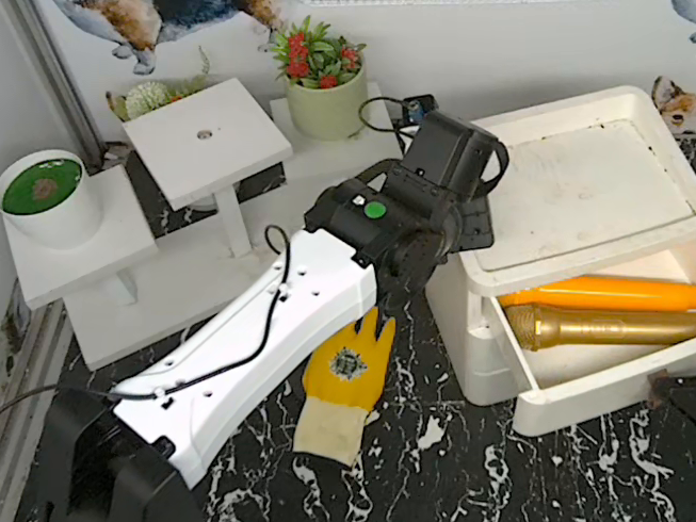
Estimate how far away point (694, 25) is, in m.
1.127
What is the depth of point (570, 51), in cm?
117.0
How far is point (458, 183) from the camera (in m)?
0.624
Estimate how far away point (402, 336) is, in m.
1.021
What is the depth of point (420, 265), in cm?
59.3
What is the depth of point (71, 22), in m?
1.098
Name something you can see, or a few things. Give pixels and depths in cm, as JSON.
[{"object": "white stepped display shelf", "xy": [111, 287], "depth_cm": 100.5}, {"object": "small white flower plant", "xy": [143, 97], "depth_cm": 106.9}, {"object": "white cup green inside", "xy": [50, 195], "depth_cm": 86.9}]
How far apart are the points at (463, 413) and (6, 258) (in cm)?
56.0
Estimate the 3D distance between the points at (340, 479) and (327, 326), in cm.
43.1
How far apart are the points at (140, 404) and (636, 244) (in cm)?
50.9
